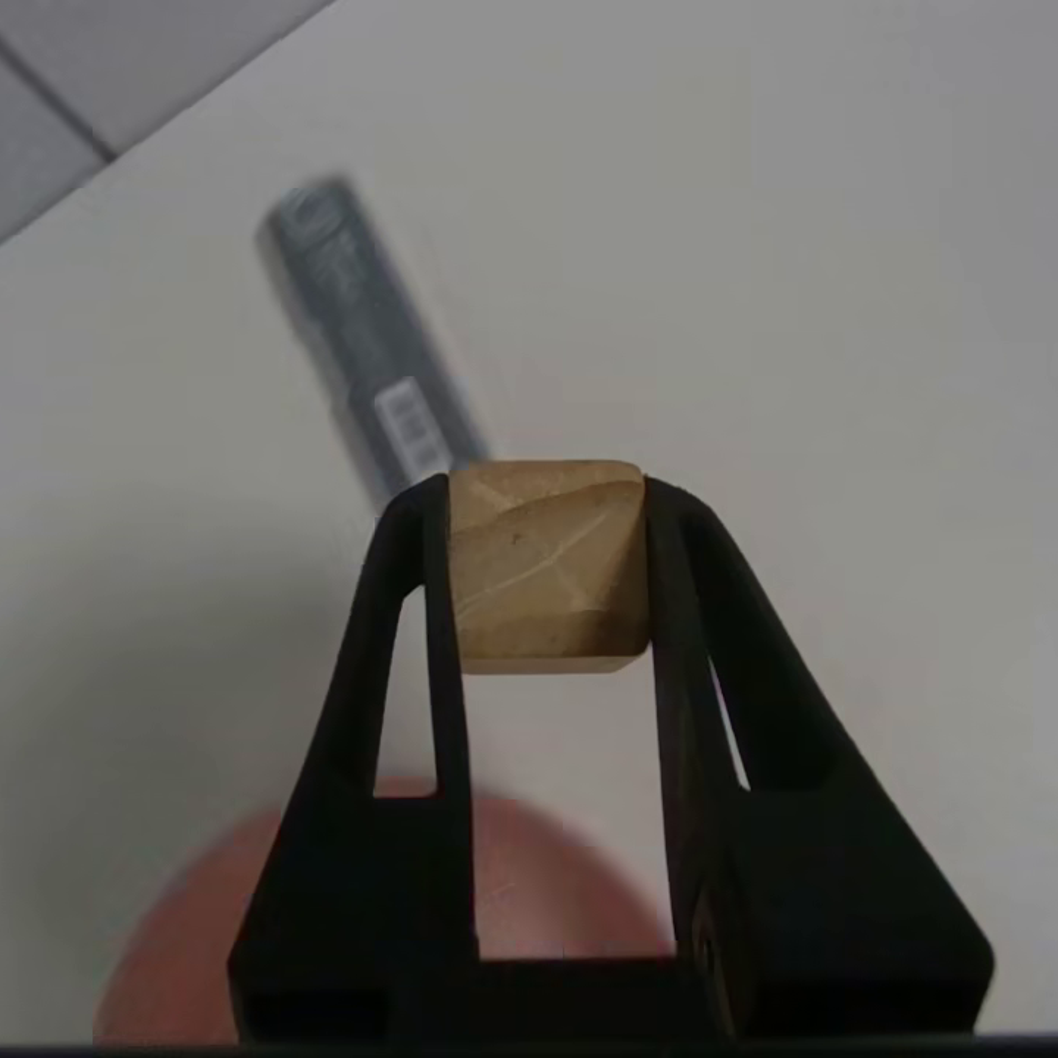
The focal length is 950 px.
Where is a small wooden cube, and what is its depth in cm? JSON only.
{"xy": [544, 516], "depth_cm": 10.5}
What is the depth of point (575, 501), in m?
0.10
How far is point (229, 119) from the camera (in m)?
0.36
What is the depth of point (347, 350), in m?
0.32
